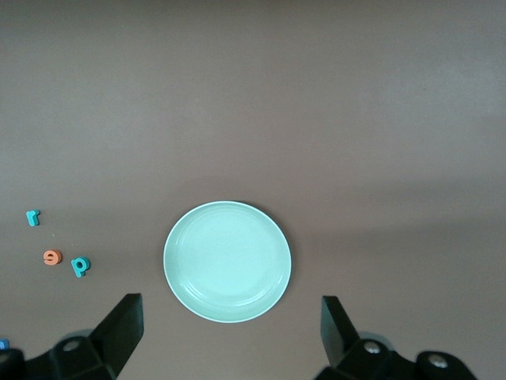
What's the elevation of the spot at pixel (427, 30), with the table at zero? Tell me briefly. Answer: The spot at pixel (427, 30) is 0.0 centimeters above the table.
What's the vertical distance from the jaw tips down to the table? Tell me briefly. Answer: The tool tip's height over the table is 31.4 centimeters.
